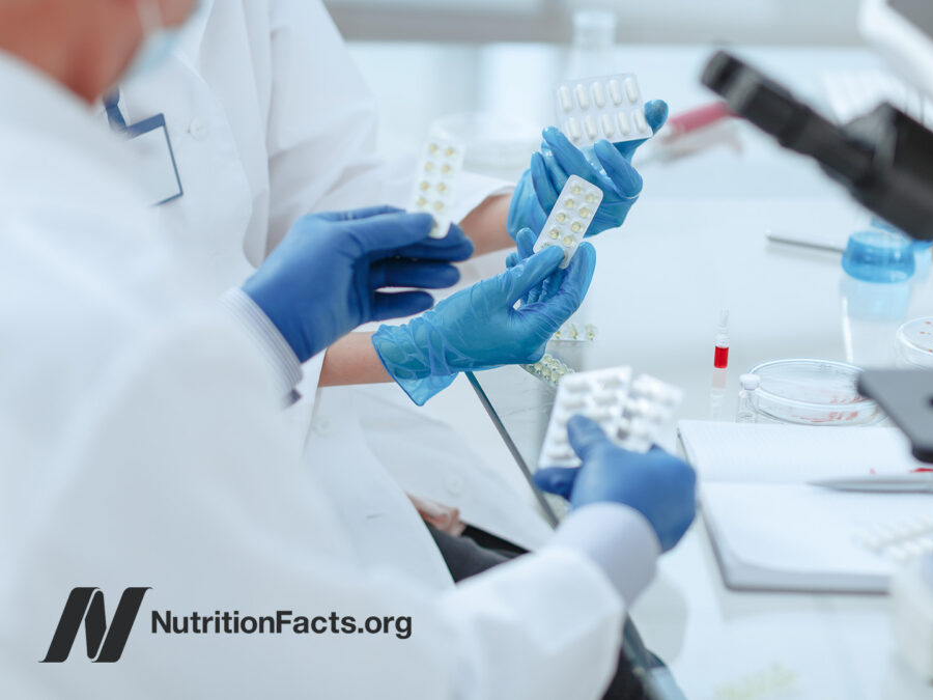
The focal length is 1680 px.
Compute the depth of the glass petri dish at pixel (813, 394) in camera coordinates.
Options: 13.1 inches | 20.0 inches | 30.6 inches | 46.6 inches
46.6 inches
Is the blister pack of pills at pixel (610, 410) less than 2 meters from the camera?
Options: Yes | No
Yes
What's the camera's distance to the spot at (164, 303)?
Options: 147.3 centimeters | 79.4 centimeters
79.4 centimeters
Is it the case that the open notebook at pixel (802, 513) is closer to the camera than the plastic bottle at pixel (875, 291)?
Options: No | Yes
Yes
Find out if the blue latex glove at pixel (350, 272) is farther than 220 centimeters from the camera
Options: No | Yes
No
